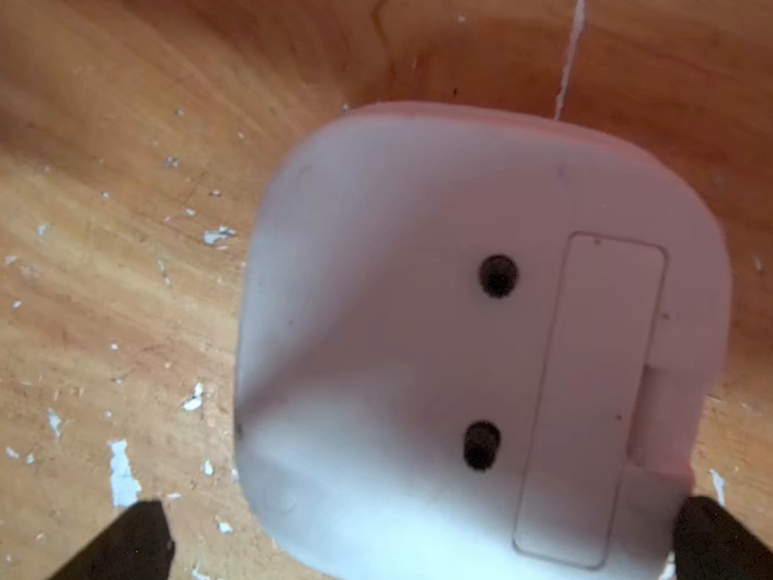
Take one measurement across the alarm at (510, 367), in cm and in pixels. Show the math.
Actual size ≈ 8.6 cm
Endpoints: (241, 309), (703, 409)
Size in the image = √((703 − 241)² + (409 − 309)²) = 473 px
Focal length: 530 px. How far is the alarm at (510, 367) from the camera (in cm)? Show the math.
Depth = focal length × actual size / size in the image = 530 × 8.6 / 473 = 9.6 cm
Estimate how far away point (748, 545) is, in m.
0.080
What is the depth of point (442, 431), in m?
0.097
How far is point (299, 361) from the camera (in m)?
0.101
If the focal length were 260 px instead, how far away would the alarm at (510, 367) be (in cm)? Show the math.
Depth = focal length × actual size / size in the image = 260 × 8.6 / 473 = 4.7 cm
